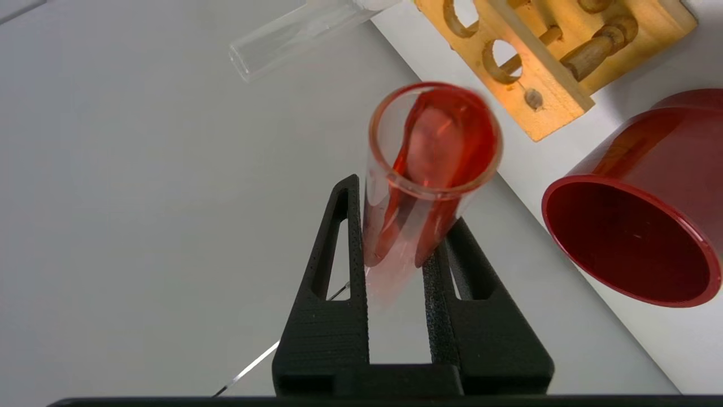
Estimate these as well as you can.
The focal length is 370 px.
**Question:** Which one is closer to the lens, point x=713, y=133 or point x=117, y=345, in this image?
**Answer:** point x=713, y=133

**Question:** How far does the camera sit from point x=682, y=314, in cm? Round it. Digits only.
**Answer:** 31

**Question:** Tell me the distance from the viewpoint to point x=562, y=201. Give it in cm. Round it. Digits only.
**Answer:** 21

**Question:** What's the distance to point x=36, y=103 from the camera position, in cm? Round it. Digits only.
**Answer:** 34

